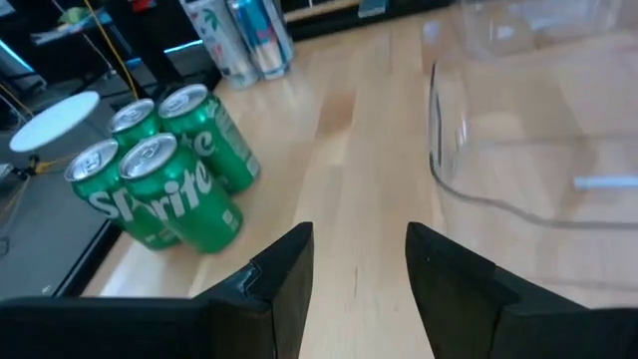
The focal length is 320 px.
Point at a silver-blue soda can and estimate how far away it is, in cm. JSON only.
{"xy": [253, 18], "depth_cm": 49.9}
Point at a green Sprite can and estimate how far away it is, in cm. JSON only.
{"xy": [193, 114], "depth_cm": 31.6}
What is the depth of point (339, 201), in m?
0.335
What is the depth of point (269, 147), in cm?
43.6
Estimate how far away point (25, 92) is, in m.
4.142
